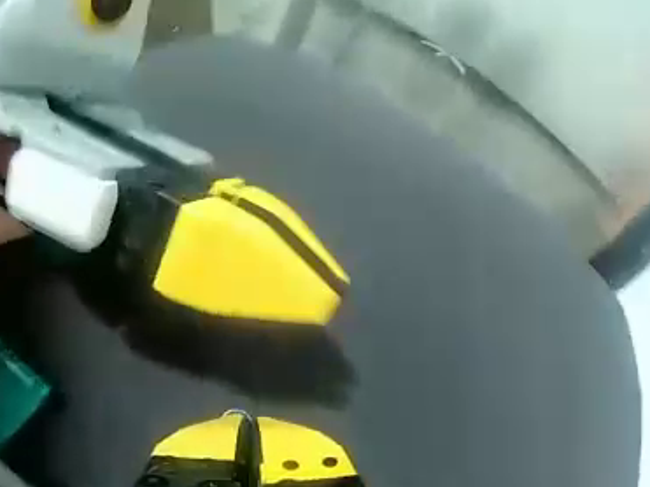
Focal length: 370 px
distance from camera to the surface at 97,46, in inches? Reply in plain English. The estimated depth of the surface at 97,46 from the camera is 4.2 inches.
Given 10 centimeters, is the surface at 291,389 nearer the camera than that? Nope.
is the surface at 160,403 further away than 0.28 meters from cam Nope.
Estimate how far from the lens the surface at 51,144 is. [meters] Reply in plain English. Looking through the camera, the surface at 51,144 is about 0.077 meters away.
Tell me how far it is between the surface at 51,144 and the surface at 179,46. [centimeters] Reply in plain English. The actual distance between the surface at 51,144 and the surface at 179,46 is close to 32.9 centimeters.
